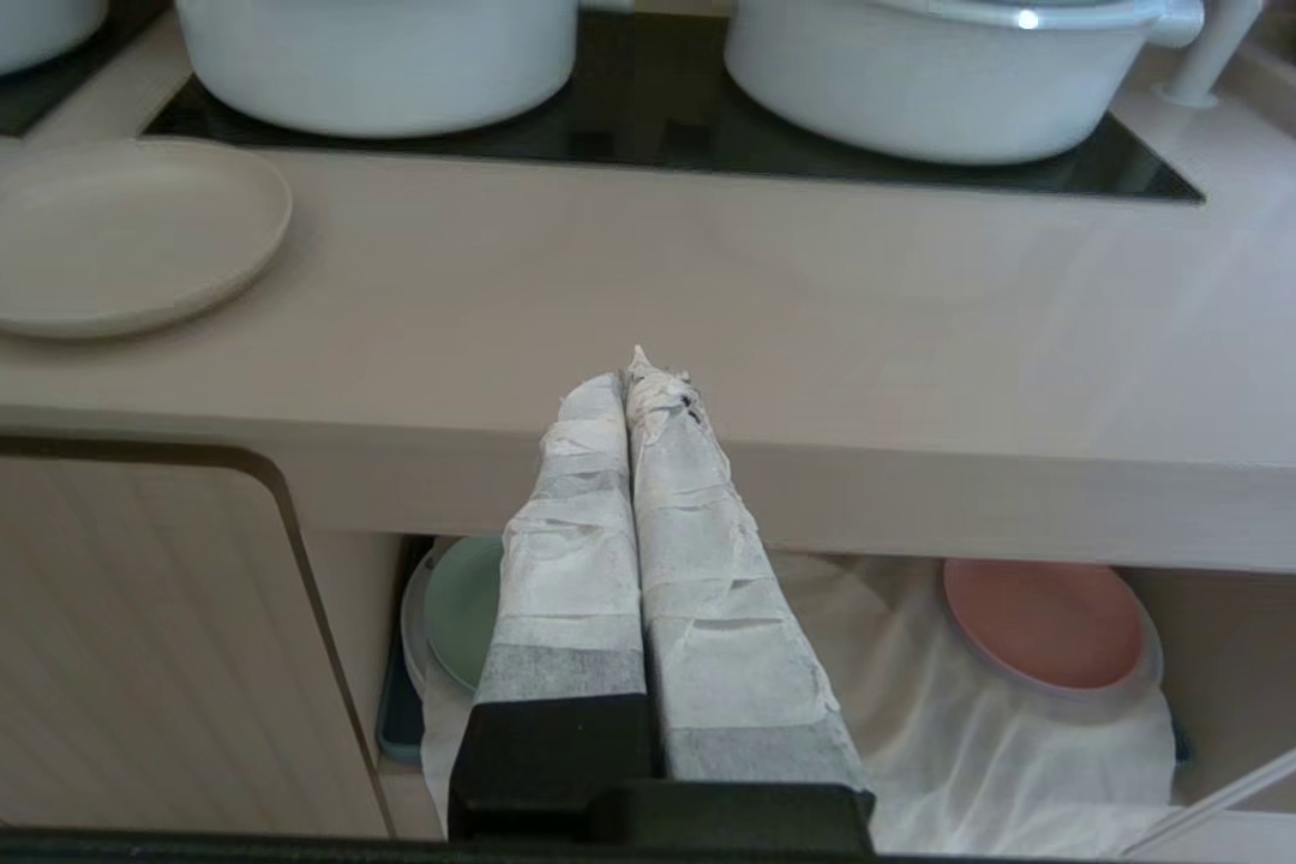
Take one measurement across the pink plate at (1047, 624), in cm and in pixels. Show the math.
True span ≈ 19.0 cm
Endpoints: (957, 620), (1145, 630)
Apparent span = √((1145 − 957)² + (630 − 620)²) = 188 px
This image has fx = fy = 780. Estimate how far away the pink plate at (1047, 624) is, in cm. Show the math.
Depth = focal length × true span ÷ apparent span = 780 × 19.0 ÷ 188 = 78.8 cm
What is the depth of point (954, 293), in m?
0.471
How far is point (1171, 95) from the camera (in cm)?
70.5
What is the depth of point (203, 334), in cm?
41.1
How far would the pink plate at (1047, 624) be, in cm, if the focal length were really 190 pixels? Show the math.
Depth = focal length × true span ÷ apparent span = 190 × 19.0 ÷ 188 = 19.2 cm
